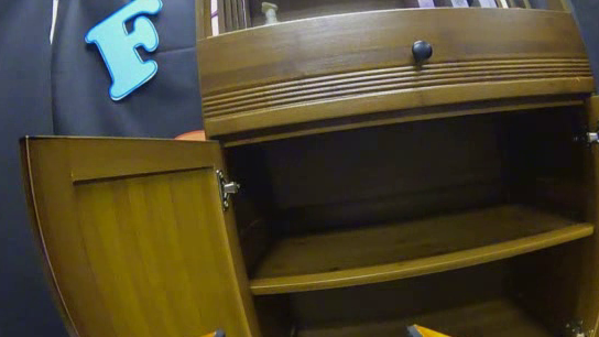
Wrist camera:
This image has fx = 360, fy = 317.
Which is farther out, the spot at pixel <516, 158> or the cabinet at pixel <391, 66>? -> the spot at pixel <516, 158>
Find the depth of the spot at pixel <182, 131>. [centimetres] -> 84.8 cm
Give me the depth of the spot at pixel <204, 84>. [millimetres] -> 406 mm
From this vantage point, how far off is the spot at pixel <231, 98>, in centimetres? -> 40.3 cm
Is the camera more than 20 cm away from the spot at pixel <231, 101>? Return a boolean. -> true
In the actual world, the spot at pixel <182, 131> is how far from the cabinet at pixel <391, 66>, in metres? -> 0.611 m
